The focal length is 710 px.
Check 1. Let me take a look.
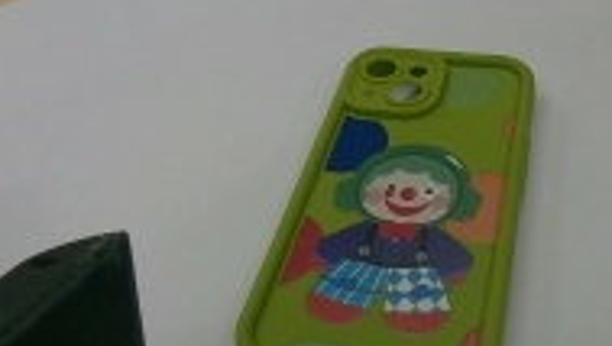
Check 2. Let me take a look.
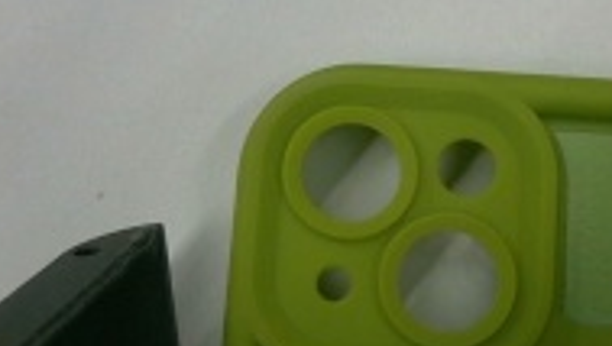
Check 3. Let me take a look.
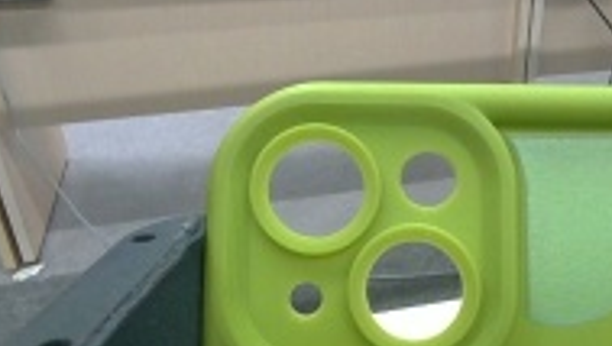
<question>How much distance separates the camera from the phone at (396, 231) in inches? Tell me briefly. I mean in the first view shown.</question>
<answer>8.9 inches from the camera.</answer>
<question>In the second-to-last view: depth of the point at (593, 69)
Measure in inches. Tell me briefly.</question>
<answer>4.1 inches, roughly.</answer>
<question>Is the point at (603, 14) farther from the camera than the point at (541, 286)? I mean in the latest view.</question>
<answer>yes</answer>
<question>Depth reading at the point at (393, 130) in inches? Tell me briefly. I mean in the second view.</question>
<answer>I'd estimate 3.7 inches.</answer>
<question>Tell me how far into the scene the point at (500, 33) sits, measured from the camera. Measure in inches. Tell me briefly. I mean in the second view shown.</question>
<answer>That's 4.3 inches.</answer>
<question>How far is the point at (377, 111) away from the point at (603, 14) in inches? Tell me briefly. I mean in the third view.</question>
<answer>That's roughly 64.1 inches.</answer>
